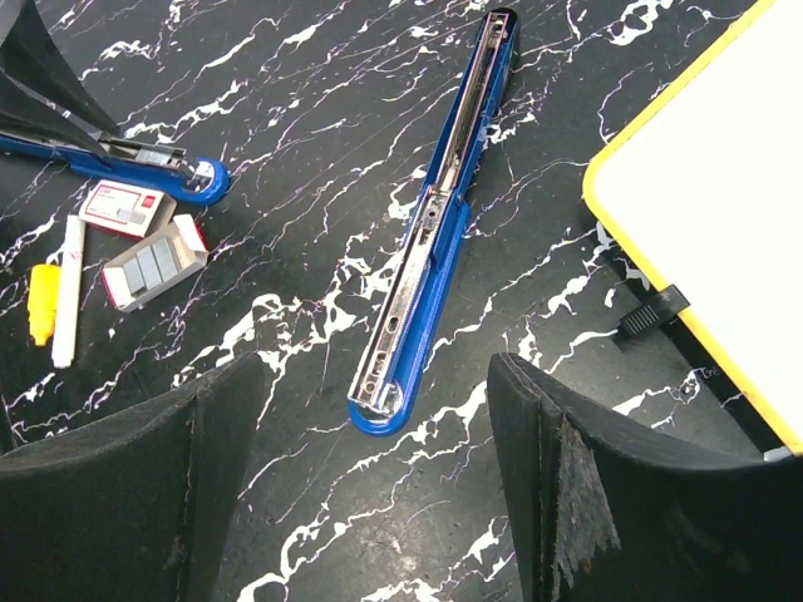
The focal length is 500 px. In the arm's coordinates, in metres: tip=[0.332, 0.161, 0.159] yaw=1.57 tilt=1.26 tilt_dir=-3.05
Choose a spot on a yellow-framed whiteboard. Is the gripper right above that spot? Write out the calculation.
Yellow-framed whiteboard: at (695, 188)
Where the gripper would land: (445, 422)
Error right in the picture ≈ 0.134 m
Error up in the picture ≈ 0.099 m
Picture right, in the arm's axes = (cos(yaw), sin(yaw)) = (cos(1.57), sin(1.57)) = (0.001, 1.000)
Picture up, in the arm's axes = (-sin(yaw), cos(yaw)) = (-1.000, 0.001)
Move = error right · picture right + error up · picture up = 0.134 · (0.001, 1.000) + 0.099 · (-1.000, 0.001) = (-0.099, 0.134) m
Goal = tip + move = (0.332, 0.161) + (-0.099, 0.134) = (0.233, 0.295) m
Distance to move = √((-0.099)² + 0.134²) = 0.167 m
Lined up (within 0.02 m)? 0.167 ≥ 0.02, so no
